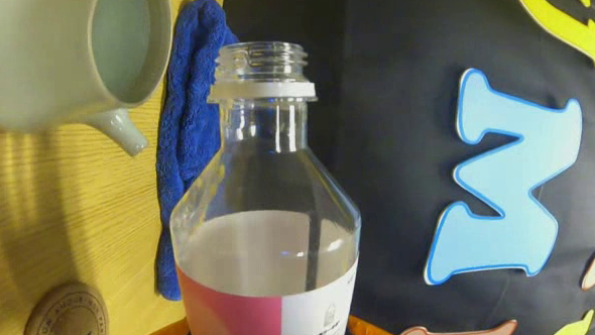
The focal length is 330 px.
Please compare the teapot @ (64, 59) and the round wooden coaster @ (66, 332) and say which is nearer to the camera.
teapot

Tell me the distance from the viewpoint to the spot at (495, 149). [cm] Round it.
44

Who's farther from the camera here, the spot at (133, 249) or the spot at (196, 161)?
spot at (196, 161)

